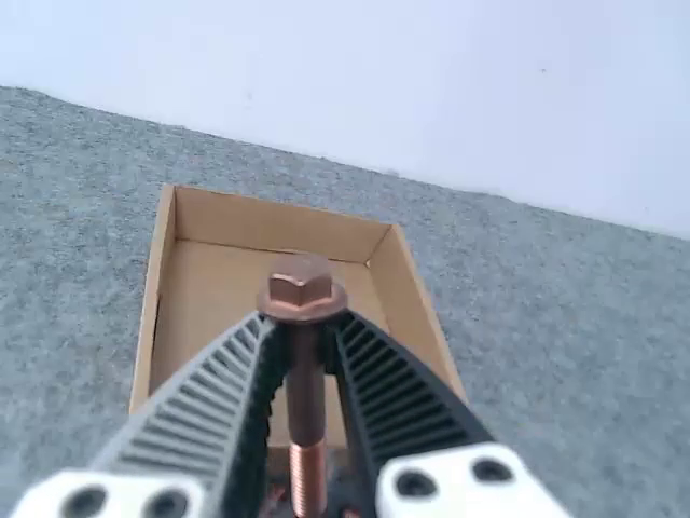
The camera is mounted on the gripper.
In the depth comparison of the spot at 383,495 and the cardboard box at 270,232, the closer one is the spot at 383,495.
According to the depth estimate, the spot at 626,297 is 53.5 centimetres from the camera.
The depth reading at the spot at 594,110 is 50.1 centimetres.
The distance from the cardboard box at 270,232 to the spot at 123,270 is 10.6 centimetres.
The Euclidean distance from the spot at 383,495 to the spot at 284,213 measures 29.4 centimetres.
